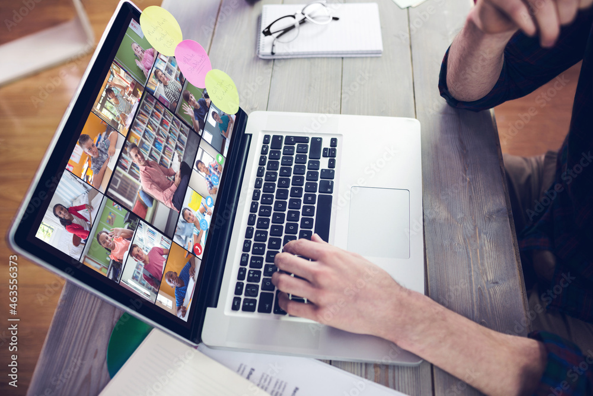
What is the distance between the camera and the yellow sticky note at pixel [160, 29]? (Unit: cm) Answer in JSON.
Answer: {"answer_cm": 55.8}
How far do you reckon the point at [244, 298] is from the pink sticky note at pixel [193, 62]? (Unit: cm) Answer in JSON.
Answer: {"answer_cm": 34.1}
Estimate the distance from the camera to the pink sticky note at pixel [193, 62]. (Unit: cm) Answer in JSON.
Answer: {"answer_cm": 59.1}
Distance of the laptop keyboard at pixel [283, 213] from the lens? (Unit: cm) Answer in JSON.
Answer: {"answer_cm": 63.4}
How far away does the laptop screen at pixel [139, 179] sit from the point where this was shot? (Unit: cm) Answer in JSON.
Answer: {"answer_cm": 51.9}
